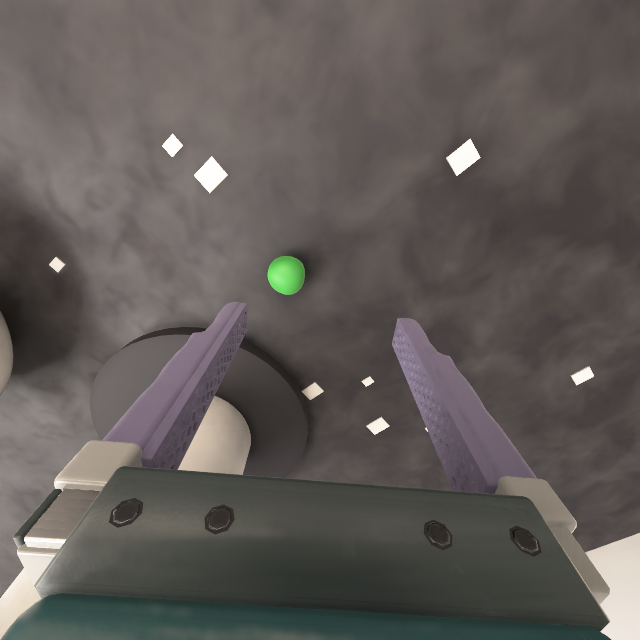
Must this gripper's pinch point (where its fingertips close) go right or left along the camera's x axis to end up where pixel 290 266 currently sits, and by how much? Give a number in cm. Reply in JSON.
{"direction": "left", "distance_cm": 2.0}

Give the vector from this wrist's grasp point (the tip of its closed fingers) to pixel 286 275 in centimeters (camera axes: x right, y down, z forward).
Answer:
(-2.2, -3.1, 3.0)

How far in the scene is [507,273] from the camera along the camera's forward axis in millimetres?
221

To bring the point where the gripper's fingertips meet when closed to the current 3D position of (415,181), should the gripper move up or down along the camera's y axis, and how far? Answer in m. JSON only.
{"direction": "up", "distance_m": 0.091}

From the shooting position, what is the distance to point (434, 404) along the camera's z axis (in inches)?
4.31

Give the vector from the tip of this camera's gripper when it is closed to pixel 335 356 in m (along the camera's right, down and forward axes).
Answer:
(0.012, 0.028, 0.084)

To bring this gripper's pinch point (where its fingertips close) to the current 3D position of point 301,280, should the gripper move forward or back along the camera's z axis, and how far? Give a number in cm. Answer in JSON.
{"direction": "forward", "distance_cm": 3.5}

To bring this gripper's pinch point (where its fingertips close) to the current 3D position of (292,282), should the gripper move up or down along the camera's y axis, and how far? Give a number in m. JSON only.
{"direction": "up", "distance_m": 0.027}

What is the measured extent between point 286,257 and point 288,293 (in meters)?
0.024

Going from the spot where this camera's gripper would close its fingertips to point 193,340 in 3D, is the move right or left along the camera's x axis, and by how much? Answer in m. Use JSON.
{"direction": "left", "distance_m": 0.051}

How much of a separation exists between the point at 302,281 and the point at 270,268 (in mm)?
23

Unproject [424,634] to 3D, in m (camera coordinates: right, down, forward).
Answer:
(0.014, 0.041, 0.040)

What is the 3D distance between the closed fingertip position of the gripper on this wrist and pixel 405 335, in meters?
0.045

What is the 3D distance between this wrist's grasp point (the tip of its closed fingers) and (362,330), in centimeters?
8.1

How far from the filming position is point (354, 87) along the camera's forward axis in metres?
0.177

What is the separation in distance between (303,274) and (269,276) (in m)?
0.023

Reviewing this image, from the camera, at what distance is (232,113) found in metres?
0.183

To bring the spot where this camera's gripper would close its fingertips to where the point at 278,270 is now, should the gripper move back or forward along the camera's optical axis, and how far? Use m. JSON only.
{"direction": "forward", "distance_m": 0.030}

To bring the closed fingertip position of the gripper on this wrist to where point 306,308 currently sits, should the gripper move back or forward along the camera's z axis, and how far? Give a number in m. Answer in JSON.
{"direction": "forward", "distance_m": 0.067}

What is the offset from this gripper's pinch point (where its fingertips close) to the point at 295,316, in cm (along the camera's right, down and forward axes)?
(-2.0, -0.5, 7.0)
